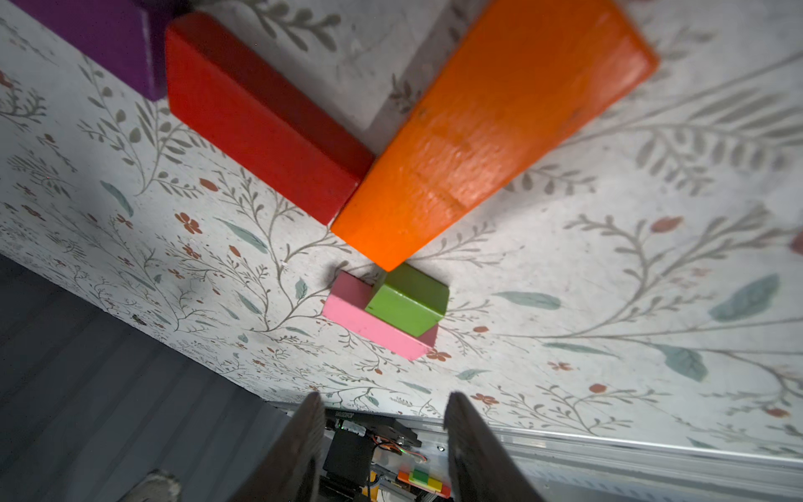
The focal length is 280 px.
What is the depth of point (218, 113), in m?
0.084
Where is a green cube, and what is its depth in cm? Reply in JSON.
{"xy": [408, 302], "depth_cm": 12.4}
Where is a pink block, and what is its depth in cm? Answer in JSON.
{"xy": [349, 297], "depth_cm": 14.4}
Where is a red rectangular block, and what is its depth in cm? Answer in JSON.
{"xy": [232, 98], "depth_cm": 7.8}
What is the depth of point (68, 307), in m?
0.450
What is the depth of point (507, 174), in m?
0.069
